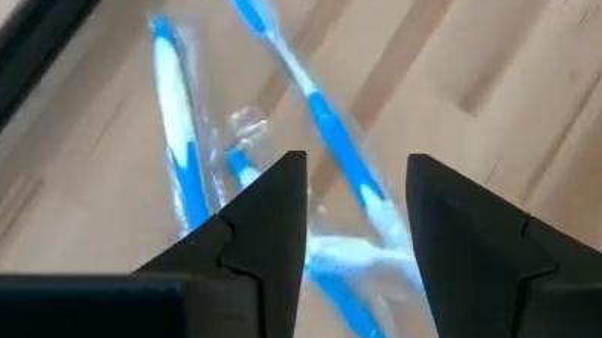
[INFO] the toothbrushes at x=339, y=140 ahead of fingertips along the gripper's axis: 12.4 centimeters
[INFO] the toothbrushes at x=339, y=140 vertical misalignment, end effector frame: 4.7 centimeters down
